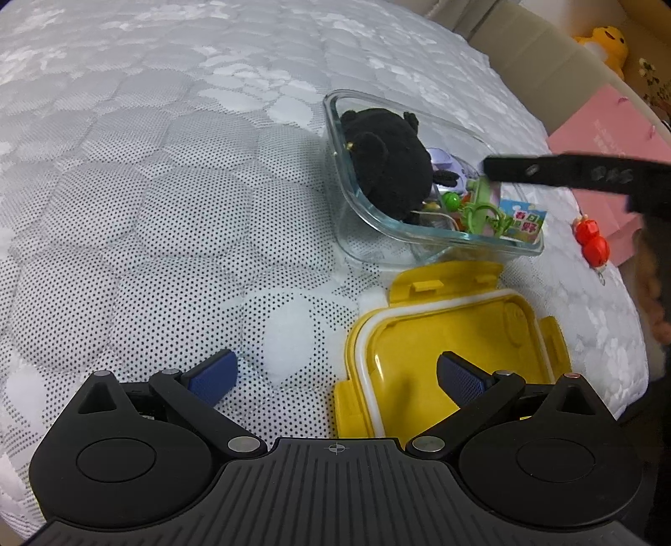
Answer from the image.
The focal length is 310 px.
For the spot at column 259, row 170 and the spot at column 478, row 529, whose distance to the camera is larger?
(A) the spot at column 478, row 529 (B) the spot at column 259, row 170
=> B
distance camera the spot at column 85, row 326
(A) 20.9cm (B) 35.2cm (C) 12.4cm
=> C
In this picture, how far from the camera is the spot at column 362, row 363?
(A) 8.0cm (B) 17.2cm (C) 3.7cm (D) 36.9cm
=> B
